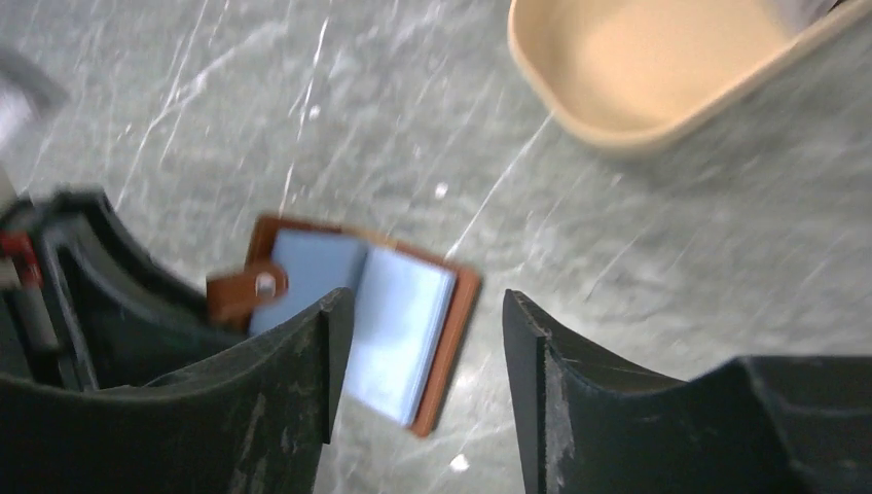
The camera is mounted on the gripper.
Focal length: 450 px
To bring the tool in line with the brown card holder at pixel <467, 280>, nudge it right.
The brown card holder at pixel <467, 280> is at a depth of 25.0 cm.
